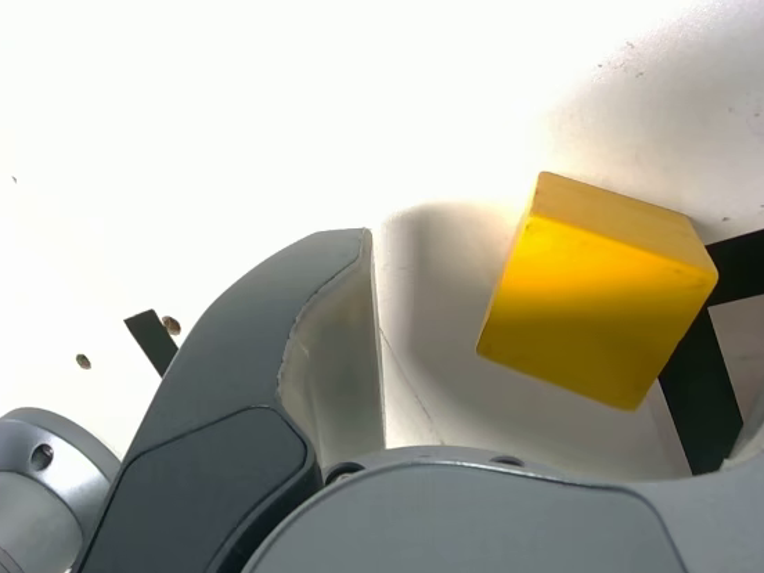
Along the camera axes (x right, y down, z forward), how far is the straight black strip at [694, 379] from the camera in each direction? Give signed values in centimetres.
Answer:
(9.9, 2.9, 16.1)
